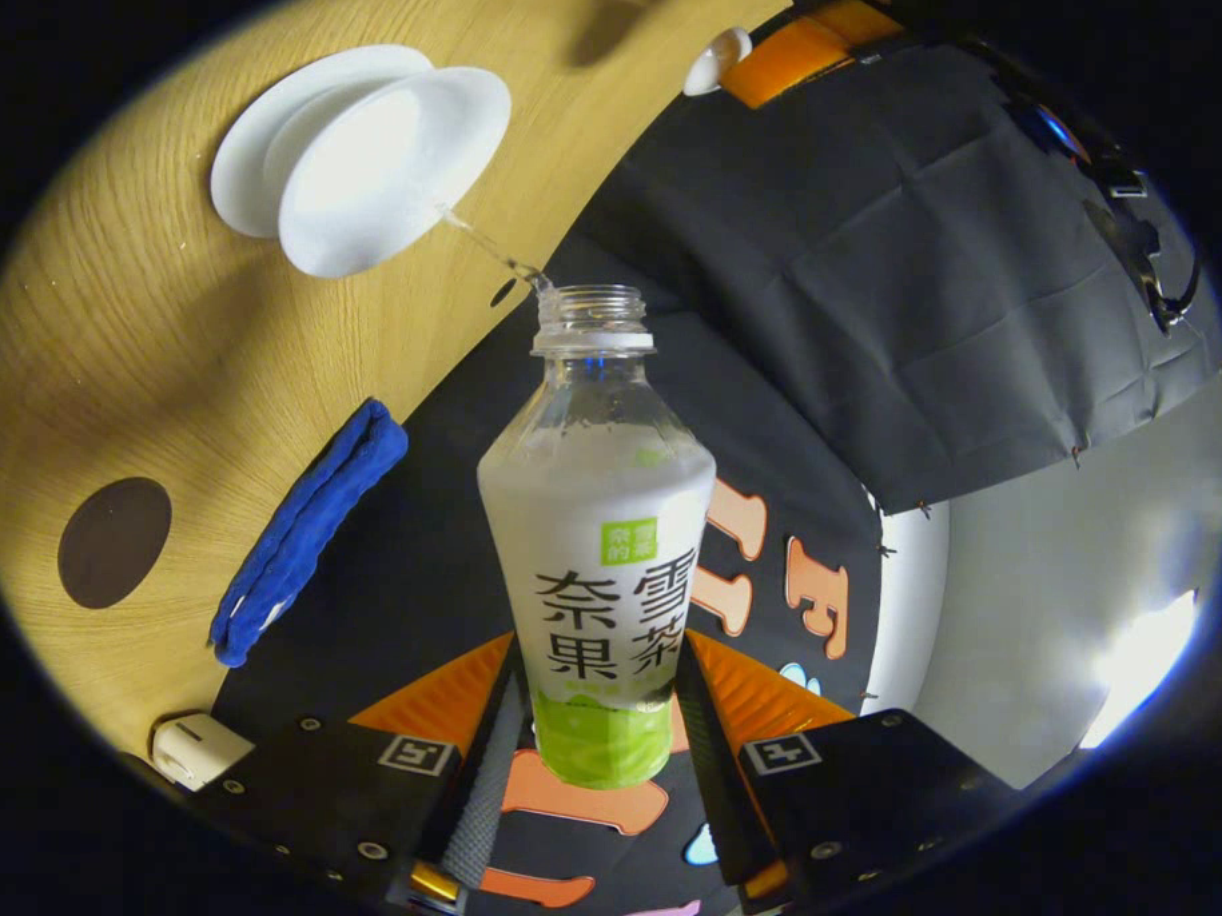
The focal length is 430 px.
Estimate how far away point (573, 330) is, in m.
0.088
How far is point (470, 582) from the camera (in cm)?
50.1
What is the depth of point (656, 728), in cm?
11.1
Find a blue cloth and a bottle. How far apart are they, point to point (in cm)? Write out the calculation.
Blue cloth: at (370, 443), depth: about 38.1 cm
Bottle: at (596, 473), depth: about 8.1 cm
Gap in the image plane: about 22.2 cm
Depth gap = 38.1 - 8.1 = 30.0 cm
Total distance = sqrt(gap in the image plane^2 + depth gap^2) = sqrt(22.2^2 + 30.0^2) = 37.3 cm
